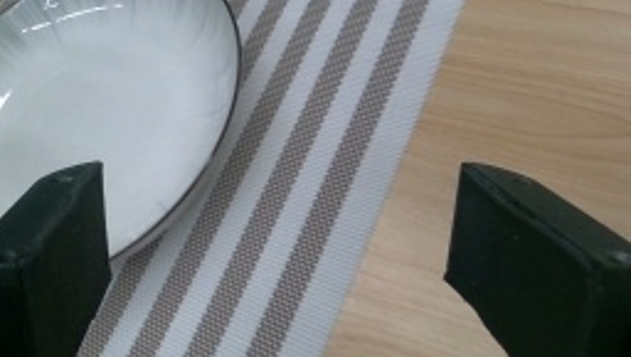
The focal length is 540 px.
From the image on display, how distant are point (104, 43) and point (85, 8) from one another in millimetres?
25

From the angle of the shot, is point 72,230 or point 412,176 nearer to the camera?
point 72,230

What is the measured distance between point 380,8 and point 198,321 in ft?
0.534

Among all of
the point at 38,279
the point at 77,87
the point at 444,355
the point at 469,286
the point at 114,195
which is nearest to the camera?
the point at 38,279

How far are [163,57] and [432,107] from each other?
0.136 m

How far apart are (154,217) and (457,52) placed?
14.8cm

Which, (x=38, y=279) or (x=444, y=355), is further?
(x=444, y=355)

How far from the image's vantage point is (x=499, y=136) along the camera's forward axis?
21.6 cm

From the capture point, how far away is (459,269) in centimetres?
10.2

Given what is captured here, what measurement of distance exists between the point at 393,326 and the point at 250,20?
165mm

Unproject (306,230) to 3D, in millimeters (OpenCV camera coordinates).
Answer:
(-4, 20, 214)

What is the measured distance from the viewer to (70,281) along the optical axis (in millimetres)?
77

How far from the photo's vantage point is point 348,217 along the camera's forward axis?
0.699ft

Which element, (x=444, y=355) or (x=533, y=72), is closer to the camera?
(x=444, y=355)

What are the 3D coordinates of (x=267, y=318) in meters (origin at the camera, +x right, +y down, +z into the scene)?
(-0.018, 0.053, 0.202)

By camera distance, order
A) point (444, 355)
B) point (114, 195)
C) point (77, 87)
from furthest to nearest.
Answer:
point (77, 87) > point (114, 195) > point (444, 355)

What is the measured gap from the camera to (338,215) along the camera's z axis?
215 mm

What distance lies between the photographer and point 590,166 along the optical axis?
204 millimetres

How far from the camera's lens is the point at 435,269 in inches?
7.81

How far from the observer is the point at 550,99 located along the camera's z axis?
8.57 inches

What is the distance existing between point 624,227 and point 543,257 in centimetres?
13.3

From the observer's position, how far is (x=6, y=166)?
26.0 cm

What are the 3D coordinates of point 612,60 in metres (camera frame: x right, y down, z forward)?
(0.111, -0.045, 0.220)
